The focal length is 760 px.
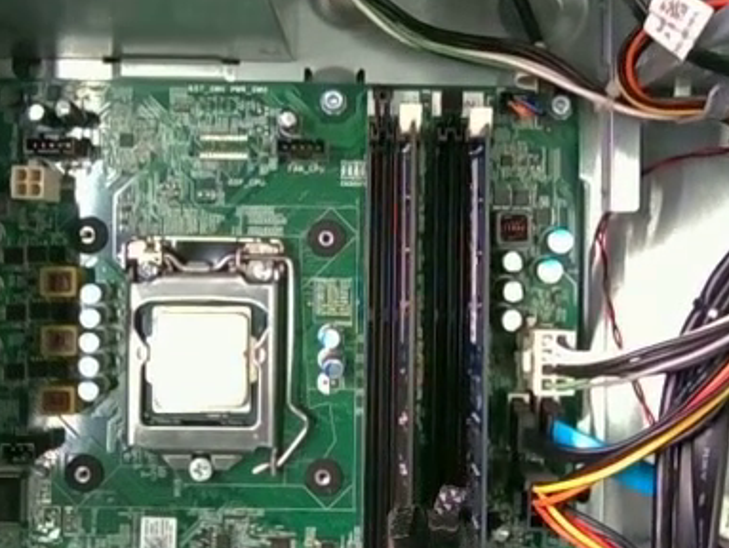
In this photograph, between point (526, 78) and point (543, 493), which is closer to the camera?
point (543, 493)

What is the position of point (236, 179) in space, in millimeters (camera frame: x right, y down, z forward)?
(-40, -30, 240)

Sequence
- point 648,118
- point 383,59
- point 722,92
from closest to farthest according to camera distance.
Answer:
point 722,92 → point 648,118 → point 383,59

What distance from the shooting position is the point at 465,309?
0.733ft

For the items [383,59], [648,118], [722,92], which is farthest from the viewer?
[383,59]

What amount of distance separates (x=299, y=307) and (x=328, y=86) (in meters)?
0.071

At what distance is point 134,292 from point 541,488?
0.134 m

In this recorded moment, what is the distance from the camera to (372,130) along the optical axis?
0.766 ft

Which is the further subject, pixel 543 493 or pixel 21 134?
pixel 21 134

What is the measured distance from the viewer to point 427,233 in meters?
0.237

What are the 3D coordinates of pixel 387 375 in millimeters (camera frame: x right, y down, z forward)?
(7, 31, 235)

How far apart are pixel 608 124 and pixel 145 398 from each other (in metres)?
0.172

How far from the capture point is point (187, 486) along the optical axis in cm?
24.1

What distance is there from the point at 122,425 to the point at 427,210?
0.117 metres

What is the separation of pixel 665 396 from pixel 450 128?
0.097 m

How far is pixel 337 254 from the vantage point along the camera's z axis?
0.789 feet

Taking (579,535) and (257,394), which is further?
(257,394)

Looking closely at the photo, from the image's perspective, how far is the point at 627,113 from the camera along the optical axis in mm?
229

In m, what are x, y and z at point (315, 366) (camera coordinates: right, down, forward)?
(-0.016, 0.029, 0.241)

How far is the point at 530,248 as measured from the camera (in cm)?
23.7

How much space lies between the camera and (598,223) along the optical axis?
248 mm

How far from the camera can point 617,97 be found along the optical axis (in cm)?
22.6

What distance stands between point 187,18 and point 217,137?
4.5 centimetres
